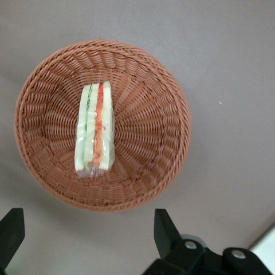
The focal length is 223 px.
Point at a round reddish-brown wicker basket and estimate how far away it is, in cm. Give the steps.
Pixel: (152, 115)
Edges: (15, 126), (189, 126)
Size in pixels = 189 − 15 = 174 px
True size ≈ 28.8 cm
Distance from the camera = focal length × true size / size in pixels = 223 × 28.8 / 174 = 36.9 cm
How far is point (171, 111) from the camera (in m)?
0.360
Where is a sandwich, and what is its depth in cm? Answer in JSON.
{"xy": [94, 129], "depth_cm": 32.5}
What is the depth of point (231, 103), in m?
0.383
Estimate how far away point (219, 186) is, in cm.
43.1
